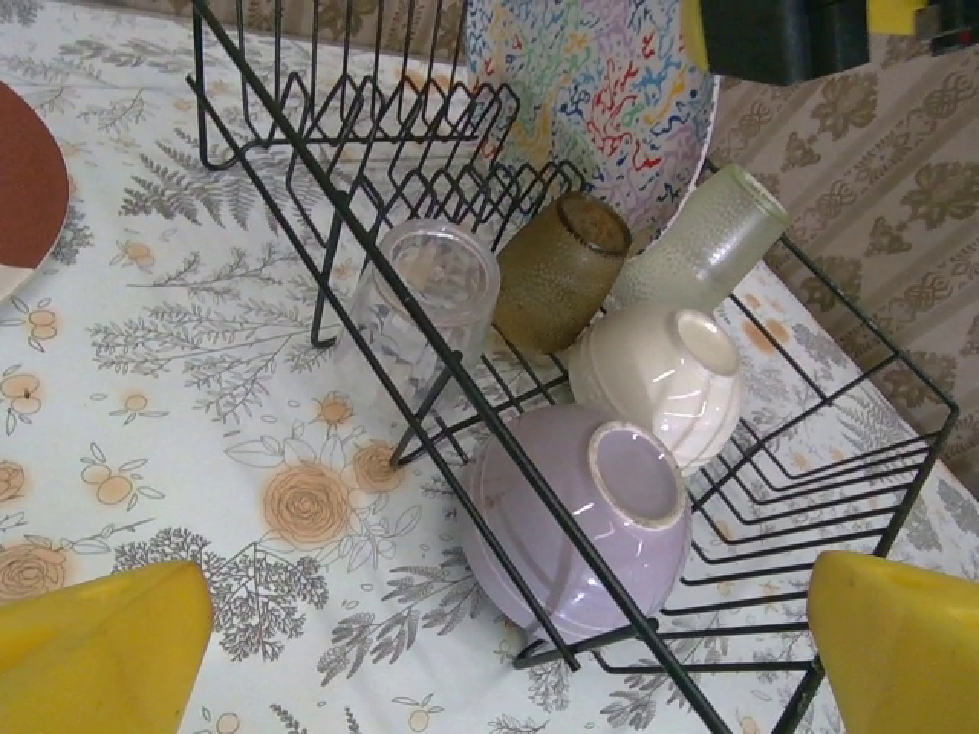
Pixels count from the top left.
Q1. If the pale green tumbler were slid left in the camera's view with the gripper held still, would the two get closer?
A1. yes

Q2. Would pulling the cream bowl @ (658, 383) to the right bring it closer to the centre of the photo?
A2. no

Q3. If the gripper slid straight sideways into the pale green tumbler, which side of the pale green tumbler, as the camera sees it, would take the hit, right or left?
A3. left

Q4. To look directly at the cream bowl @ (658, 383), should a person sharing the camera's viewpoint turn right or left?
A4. right

